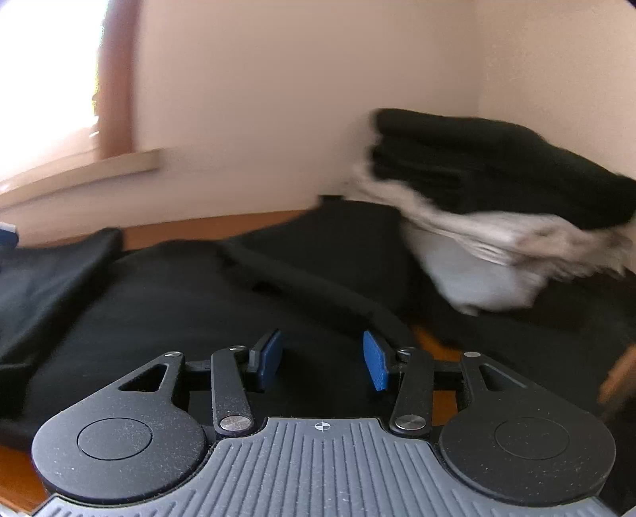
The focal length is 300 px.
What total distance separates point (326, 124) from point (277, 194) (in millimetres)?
142

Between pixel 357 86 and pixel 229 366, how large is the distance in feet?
1.621

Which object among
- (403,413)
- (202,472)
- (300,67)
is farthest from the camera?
(300,67)

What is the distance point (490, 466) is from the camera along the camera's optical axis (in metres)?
0.039

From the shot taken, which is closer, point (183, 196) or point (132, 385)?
point (132, 385)

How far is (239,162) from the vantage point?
423mm

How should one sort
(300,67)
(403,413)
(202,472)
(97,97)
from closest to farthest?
(202,472) < (403,413) < (97,97) < (300,67)

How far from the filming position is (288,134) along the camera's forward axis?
43.3 centimetres

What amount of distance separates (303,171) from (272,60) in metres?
0.197

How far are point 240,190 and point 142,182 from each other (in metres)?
0.156

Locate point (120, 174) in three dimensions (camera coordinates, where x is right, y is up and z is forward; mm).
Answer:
(-300, 141, 344)

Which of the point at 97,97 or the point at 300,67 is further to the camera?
the point at 300,67

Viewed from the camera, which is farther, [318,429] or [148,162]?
[148,162]

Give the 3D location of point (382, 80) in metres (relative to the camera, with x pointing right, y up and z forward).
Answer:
(0.102, 0.332, 0.433)

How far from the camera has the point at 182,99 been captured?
0.348 meters

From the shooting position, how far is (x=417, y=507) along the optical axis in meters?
0.034

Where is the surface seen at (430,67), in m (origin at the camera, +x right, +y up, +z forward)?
(0.201, 0.380, 0.434)

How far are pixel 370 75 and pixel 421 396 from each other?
1.695 ft

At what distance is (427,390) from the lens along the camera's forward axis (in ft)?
0.229

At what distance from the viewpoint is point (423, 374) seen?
7.8 centimetres

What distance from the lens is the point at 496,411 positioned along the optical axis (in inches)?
2.14

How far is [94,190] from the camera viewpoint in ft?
1.088

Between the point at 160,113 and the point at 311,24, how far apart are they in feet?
0.940
